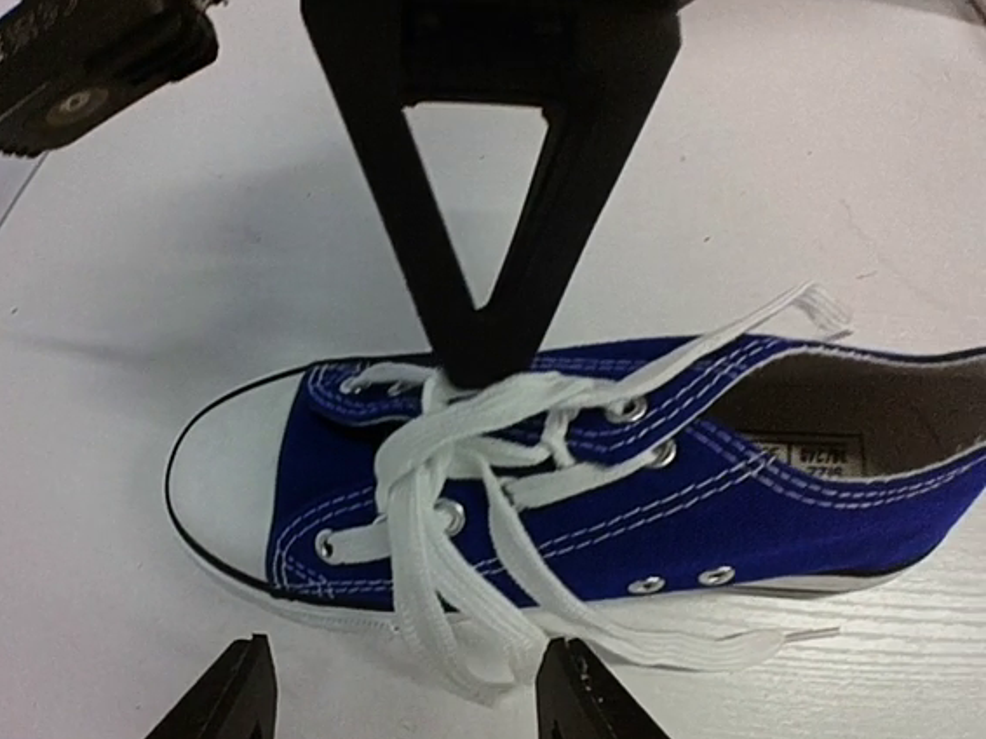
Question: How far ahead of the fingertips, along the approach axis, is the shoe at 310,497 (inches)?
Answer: 2.5 in

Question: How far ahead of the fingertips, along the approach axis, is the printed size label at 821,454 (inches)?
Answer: 2.2 in

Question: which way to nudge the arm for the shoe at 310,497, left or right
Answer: left

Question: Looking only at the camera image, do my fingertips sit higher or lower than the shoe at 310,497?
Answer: lower

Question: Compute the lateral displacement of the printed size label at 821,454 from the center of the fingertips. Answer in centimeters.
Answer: right: 11.9 cm

